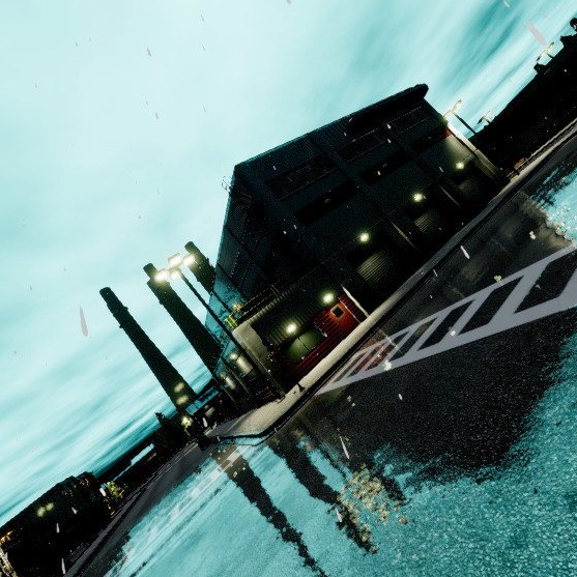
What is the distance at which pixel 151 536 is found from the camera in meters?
13.8

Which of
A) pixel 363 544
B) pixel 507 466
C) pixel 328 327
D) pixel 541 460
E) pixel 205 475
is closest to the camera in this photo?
pixel 541 460

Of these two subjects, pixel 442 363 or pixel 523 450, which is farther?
pixel 442 363

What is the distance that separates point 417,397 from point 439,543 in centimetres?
315

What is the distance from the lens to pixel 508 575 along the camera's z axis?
227 centimetres

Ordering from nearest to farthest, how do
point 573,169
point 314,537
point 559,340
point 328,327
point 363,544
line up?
point 363,544, point 559,340, point 314,537, point 573,169, point 328,327

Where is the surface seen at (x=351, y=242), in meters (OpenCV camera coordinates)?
(4.86, -3.51, 25.38)

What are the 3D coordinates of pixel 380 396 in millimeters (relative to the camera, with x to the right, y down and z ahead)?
(2066, 2408, 7454)

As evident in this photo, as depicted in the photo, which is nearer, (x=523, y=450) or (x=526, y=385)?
(x=523, y=450)

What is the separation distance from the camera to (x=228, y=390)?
109 ft

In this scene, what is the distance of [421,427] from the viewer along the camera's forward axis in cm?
489

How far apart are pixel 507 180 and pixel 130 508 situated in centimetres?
5721

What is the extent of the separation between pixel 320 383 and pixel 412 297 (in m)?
6.64

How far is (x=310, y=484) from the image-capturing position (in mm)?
6146

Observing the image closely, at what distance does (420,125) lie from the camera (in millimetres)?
34356

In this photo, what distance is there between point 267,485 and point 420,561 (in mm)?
5855

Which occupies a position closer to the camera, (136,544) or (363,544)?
(363,544)

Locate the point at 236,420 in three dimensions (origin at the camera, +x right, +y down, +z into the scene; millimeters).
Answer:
(-4991, 12683, 32197)

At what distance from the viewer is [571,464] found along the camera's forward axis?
262cm

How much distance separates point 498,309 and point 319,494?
489 centimetres

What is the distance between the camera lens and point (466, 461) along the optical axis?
139 inches

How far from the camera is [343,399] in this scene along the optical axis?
31.8 feet

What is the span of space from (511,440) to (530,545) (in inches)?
45.4
